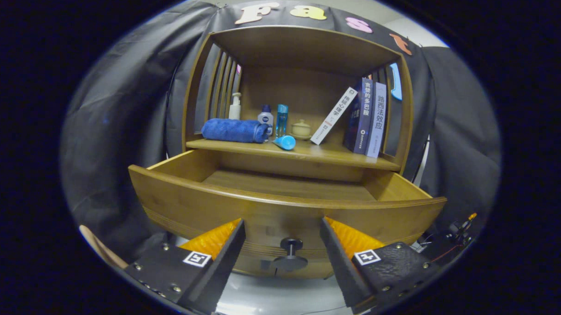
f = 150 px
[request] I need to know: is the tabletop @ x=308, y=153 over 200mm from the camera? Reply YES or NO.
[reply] YES.
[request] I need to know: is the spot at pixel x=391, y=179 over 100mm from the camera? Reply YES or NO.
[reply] YES.
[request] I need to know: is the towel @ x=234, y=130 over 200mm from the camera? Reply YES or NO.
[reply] YES.
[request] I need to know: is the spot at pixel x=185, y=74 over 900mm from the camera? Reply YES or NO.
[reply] NO.
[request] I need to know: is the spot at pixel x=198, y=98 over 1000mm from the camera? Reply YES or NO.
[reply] NO.
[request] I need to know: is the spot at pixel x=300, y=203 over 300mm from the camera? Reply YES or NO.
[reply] NO.
